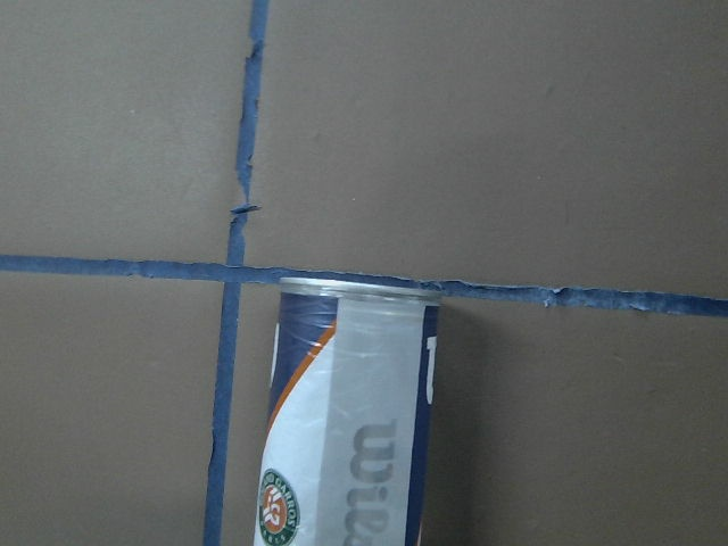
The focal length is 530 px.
Am I right that the spot at pixel x=236, y=24 is closer to the camera than the spot at pixel x=676, y=340, or not?
Answer: no
In the actual world, the spot at pixel x=221, y=339 is how far from the spot at pixel x=710, y=486 (centimeters)?
Answer: 25.7 cm
How far is the spot at pixel x=678, y=108 located from the spot at pixel x=236, y=24 (centimeters)?
Answer: 24.5 cm
Estimate the distance between the camera and the spot at pixel x=617, y=312. I need it in centimeters.
Answer: 26.2 cm
How much distance separates the camera from the spot at pixel x=329, y=160 (centimeters)?
Answer: 29.4 cm
